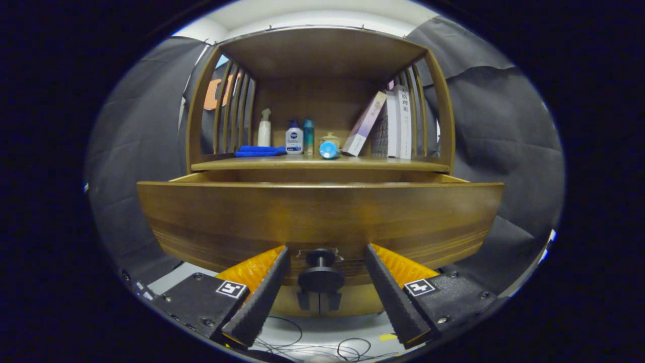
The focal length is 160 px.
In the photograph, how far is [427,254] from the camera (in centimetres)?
15.6

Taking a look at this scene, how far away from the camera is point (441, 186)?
13.2cm

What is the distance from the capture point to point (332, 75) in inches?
18.83

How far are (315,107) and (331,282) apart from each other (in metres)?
0.604

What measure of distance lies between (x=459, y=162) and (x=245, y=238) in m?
0.952

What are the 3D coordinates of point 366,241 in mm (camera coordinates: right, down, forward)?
(38, 62, 144)

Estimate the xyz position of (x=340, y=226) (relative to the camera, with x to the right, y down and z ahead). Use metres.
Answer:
(0.012, 0.042, 0.138)

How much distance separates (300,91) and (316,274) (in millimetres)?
645

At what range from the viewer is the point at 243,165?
0.245 meters

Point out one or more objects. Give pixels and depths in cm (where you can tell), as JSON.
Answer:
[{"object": "pulled-out brown wooden drawer", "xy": [320, 217], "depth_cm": 13.5}, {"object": "small dark round knob", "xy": [320, 259]}, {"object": "countertop", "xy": [322, 163], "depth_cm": 25.5}]

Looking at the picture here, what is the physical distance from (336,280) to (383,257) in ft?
0.148

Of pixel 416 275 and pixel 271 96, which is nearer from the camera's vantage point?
pixel 416 275

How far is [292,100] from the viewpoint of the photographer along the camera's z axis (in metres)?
0.525

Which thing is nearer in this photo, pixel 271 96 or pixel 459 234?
pixel 459 234

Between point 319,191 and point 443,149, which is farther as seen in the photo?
point 443,149

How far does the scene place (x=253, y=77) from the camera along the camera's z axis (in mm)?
429

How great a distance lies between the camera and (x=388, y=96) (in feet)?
1.312

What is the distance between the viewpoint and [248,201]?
0.128m
